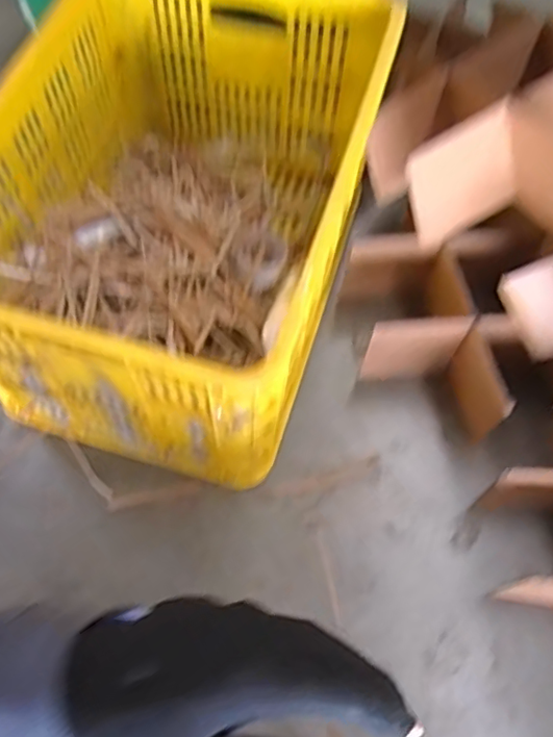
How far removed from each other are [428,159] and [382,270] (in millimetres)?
199

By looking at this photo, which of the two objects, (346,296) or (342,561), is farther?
(346,296)

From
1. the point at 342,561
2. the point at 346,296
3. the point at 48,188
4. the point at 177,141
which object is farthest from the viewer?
the point at 177,141

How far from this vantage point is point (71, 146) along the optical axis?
2.878ft

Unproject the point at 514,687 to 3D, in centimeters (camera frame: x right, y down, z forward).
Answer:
(28.5, 38.2, 70.8)

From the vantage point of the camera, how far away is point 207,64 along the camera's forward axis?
0.95 meters

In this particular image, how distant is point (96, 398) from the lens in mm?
739

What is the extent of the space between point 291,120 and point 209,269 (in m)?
0.32

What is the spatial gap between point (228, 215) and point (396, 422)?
392 mm

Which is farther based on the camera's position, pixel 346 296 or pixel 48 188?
pixel 346 296

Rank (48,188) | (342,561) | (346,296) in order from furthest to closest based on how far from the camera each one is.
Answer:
(346,296) → (48,188) → (342,561)

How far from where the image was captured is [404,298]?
0.97 m

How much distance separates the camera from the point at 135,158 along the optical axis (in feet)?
3.19

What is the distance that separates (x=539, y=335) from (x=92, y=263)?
0.57 metres

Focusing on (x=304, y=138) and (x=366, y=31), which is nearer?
(x=366, y=31)

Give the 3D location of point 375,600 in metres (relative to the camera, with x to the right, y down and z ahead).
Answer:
(0.124, 0.291, 0.742)

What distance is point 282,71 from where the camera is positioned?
0.94m

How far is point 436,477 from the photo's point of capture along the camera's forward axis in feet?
2.76

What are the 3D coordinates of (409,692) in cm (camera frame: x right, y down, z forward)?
(15.7, 38.2, 68.8)

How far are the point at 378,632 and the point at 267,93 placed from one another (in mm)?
795

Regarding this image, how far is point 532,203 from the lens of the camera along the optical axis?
2.737 ft

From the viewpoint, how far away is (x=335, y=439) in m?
0.86

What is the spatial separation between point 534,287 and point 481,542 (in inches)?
12.77
